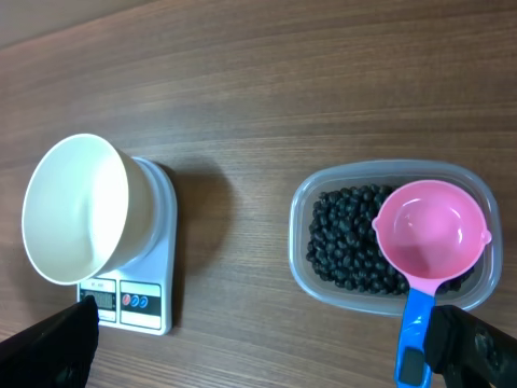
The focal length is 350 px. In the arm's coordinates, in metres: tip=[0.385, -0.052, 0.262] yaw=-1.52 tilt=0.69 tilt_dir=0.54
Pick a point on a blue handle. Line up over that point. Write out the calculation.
Blue handle: pixel (414, 371)
Where the gripper would land: (361, 276)
Offset right in the image ≈ 0.038 m
Offset up in the image ≈ -0.065 m
Image right, in the arm's axes = (cos(yaw), sin(yaw)) = (cos(-1.52), sin(-1.52)) = (0.051, -0.999)
Image up, in the arm's axes = (-sin(yaw), cos(yaw)) = (0.999, 0.051)
Move = offset right × image right + offset up × image up = 0.038 × (0.051, -0.999) + (-0.065) × (0.999, 0.051) = (-0.063, -0.041) m
Target = tip + move = (0.385, -0.052) + (-0.063, -0.041) = (0.322, -0.093) m
Distance to move = √((-0.063)² + (-0.041)²) = 0.075 m
Already lined up (within 0.02 m)? 0.075 ≥ 0.02, so no
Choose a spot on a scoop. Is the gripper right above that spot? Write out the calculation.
Scoop: pixel (428, 224)
Where the gripper would land: (361, 276)
Offset right in the image ≈ 0.054 m
Offset up in the image ≈ 0.042 m
Image right, in the arm's axes = (cos(yaw), sin(yaw)) = (cos(-1.52), sin(-1.52)) = (0.051, -0.999)
Image up, in the arm's axes = (-sin(yaw), cos(yaw)) = (0.999, 0.051)
Move = offset right × image right + offset up × image up = 0.054 × (0.051, -0.999) + 0.042 × (0.999, 0.051) = (0.045, -0.052) m
Target = tip + move = (0.385, -0.052) + (0.045, -0.052) = (0.430, -0.104) m
Distance to move = √(0.045² + (-0.052)²) = 0.069 m
Lined up (within 0.02 m)? 0.069 ≥ 0.02, so no
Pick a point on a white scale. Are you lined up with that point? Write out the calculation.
White scale: pixel (131, 290)
Where the gripper would land: (361, 276)
Offset right in the image ≈ -0.284 m
Offset up in the image ≈ -0.029 m
Image right, in the arm's axes = (cos(yaw), sin(yaw)) = (cos(-1.52), sin(-1.52)) = (0.051, -0.999)
Image up, in the arm's axes = (-sin(yaw), cos(yaw)) = (0.999, 0.051)
Move = offset right × image right + offset up × image up = -0.284 × (0.051, -0.999) + (-0.029) × (0.999, 0.051) = (-0.043, 0.282) m
Target = tip + move = (0.385, -0.052) + (-0.043, 0.282) = (0.342, 0.230) m
Distance to move = √((-0.043)² + 0.282²) = 0.285 m
Lined up (within 0.02 m)? 0.285 ≥ 0.02, so no
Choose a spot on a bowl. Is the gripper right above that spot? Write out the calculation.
Bowl: pixel (394, 172)
Where the gripper would land: (361, 276)
Offset right in the image ≈ 0.031 m
Offset up in the image ≈ 0.085 m
Image right, in the arm's axes = (cos(yaw), sin(yaw)) = (cos(-1.52), sin(-1.52)) = (0.051, -0.999)
Image up, in the arm's axes = (-sin(yaw), cos(yaw)) = (0.999, 0.051)
Move = offset right × image right + offset up × image up = 0.031 × (0.051, -0.999) + 0.085 × (0.999, 0.051) = (0.086, -0.027) m
Target = tip + move = (0.385, -0.052) + (0.086, -0.027) = (0.471, -0.079) m
Distance to move = √(0.086² + (-0.027)²) = 0.090 m
Lined up (within 0.02 m)? 0.090 ≥ 0.02, so no
